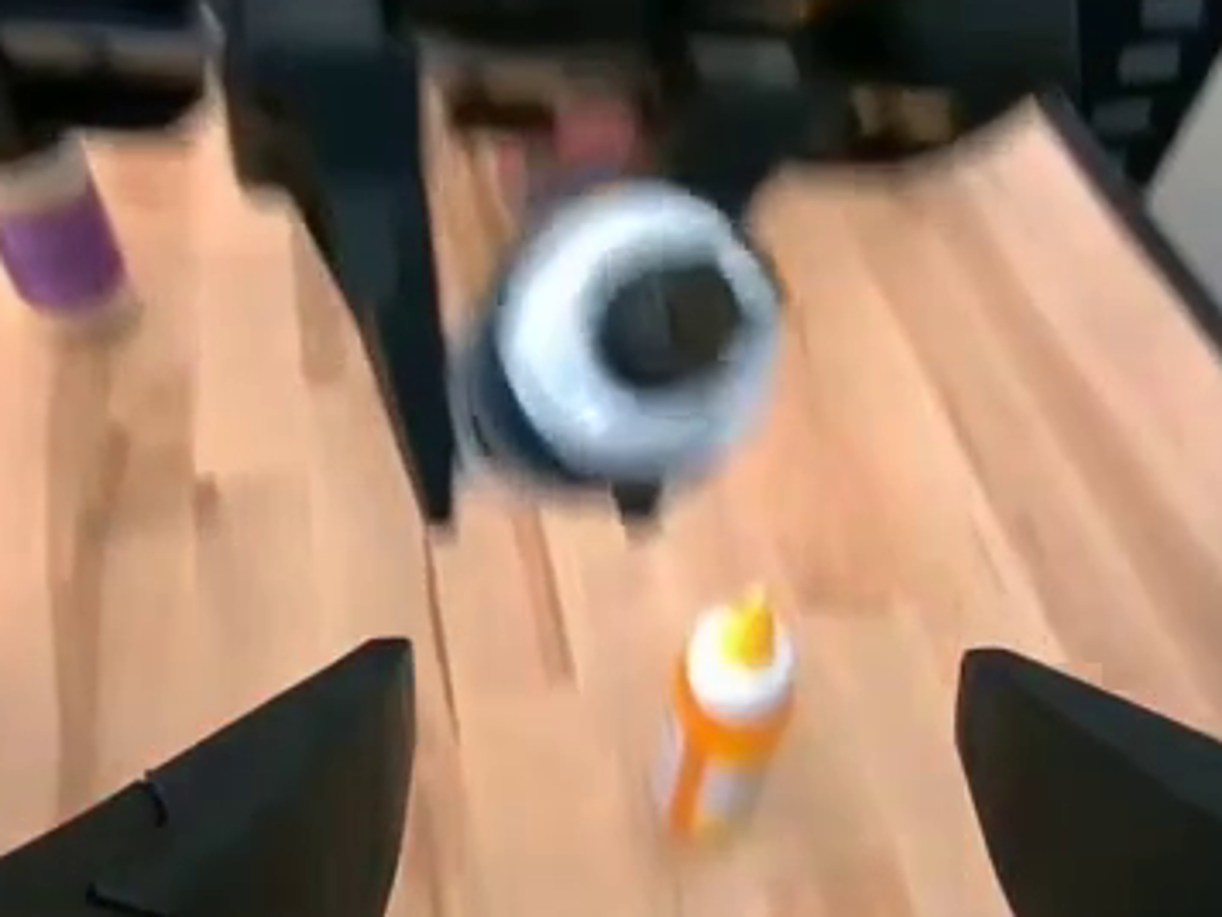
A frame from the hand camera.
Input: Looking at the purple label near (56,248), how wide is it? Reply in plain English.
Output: The purple label near (56,248) measures 4.2 centimetres across.
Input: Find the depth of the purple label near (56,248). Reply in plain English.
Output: Relative to the camera, the purple label near (56,248) sits at a depth of 43.9 centimetres.
